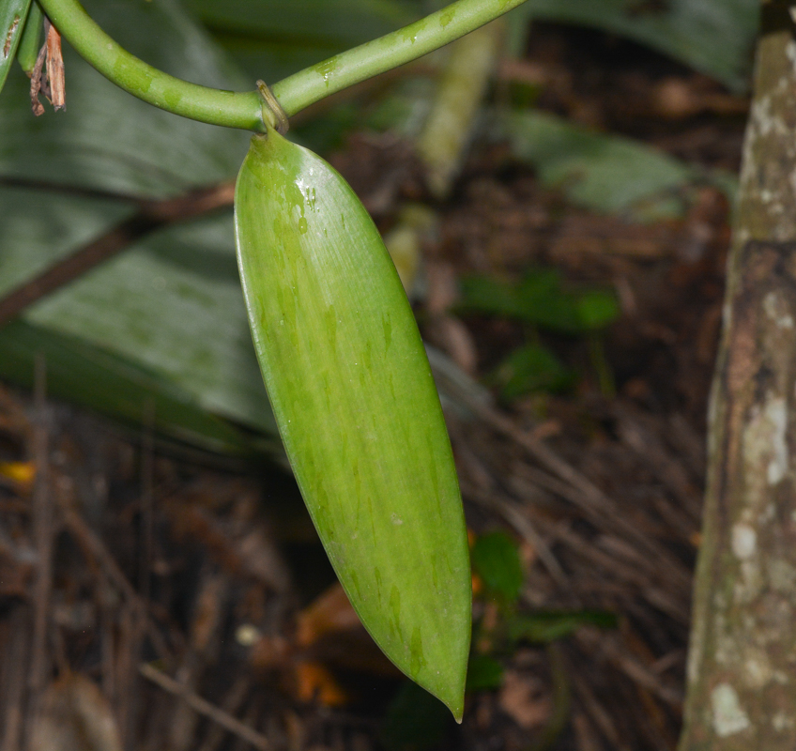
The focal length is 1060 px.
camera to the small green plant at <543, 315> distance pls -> 49.0 cm or so.
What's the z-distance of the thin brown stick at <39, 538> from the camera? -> It's 39.3 cm away.
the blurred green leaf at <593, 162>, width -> It measures about 3.9 cm.
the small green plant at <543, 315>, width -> Approximately 6.7 cm.
